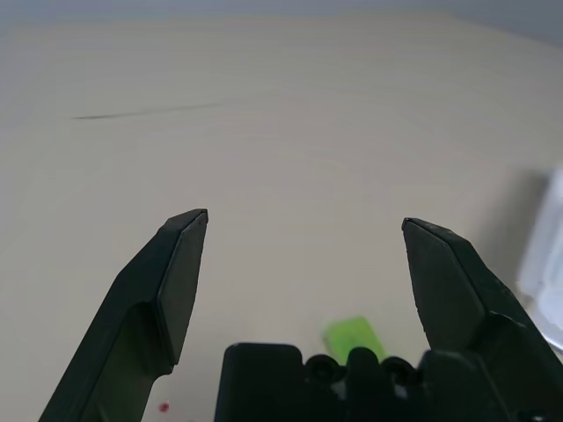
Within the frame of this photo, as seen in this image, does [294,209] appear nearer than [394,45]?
Yes

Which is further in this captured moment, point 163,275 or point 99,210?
point 99,210

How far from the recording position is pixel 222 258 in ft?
0.833

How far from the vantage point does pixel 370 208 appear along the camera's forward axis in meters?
0.298

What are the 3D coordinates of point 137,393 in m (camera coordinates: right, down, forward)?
(-0.032, 0.041, 0.076)

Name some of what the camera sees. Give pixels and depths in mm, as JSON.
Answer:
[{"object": "highlighter", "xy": [349, 336], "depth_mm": 204}]

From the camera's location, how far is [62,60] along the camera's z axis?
0.634m

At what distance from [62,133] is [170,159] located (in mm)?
157

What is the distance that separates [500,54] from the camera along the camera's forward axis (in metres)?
0.641

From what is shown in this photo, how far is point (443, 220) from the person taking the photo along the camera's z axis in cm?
28.5

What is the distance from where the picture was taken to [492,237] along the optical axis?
0.268 metres

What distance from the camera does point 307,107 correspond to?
1.510 feet

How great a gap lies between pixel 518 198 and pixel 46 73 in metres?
0.700

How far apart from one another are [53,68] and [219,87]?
0.319 meters

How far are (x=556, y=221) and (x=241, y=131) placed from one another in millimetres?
319

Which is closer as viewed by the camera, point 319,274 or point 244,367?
point 244,367

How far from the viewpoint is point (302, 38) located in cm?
73.6

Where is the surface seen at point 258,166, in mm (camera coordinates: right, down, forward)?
(-23, -45, 350)
